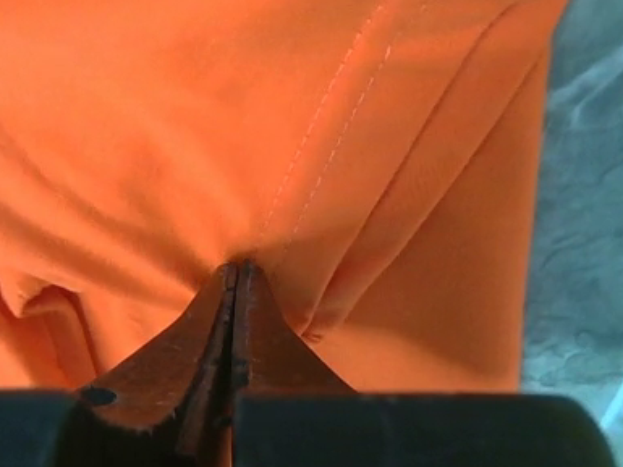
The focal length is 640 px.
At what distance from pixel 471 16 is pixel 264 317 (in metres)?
0.068

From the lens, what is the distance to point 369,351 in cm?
15.7

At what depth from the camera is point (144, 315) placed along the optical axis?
0.159m

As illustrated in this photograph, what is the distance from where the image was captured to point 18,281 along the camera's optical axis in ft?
0.503

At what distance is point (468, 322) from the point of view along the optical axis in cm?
14.8

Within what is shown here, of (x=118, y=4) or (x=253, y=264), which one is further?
(x=253, y=264)

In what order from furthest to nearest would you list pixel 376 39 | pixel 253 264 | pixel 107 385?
pixel 253 264 > pixel 376 39 > pixel 107 385

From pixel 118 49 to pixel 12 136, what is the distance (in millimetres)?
36

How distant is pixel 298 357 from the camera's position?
0.303 ft

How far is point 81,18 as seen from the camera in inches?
5.00

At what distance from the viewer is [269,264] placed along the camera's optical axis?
14.6 centimetres

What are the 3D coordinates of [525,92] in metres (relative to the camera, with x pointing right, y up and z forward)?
(0.041, 0.027, 0.123)

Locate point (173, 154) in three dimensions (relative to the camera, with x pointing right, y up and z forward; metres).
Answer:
(-0.030, 0.018, 0.138)

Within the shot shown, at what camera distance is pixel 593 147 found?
126 mm

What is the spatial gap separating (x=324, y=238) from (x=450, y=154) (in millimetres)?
32

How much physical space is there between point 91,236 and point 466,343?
0.300 feet

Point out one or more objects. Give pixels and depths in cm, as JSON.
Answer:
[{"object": "orange shirt", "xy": [219, 31], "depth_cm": 12.3}]

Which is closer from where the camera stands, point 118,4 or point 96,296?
point 118,4
